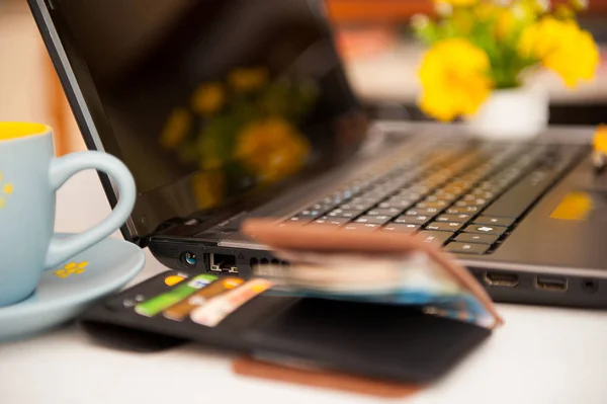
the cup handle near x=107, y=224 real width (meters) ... 0.036
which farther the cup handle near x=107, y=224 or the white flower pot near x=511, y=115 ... white flower pot
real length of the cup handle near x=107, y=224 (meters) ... 0.055
